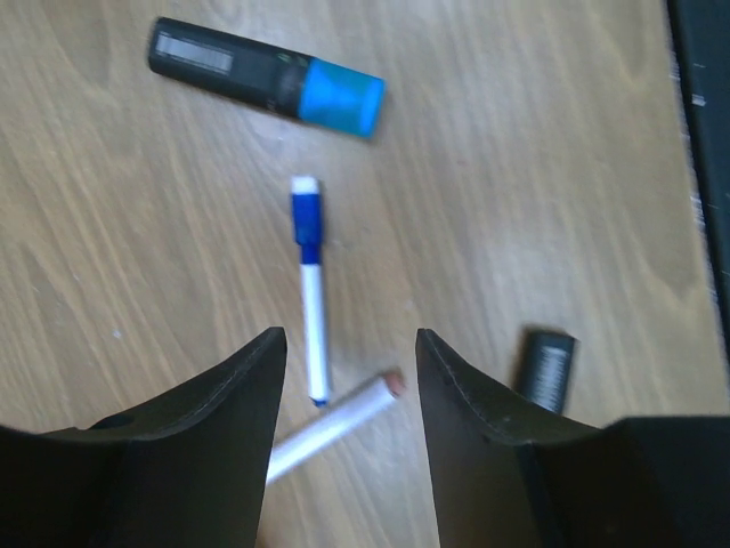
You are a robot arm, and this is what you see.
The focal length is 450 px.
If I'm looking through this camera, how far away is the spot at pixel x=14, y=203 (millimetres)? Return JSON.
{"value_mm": 217}
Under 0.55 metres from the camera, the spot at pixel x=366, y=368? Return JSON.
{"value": true}
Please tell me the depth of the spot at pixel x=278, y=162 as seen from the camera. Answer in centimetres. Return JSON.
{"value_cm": 21.2}
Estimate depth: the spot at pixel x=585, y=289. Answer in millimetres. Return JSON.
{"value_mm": 219}
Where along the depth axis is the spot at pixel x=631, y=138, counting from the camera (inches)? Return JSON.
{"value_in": 8.2}
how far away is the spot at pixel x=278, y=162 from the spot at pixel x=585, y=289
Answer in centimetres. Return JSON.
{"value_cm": 16.1}
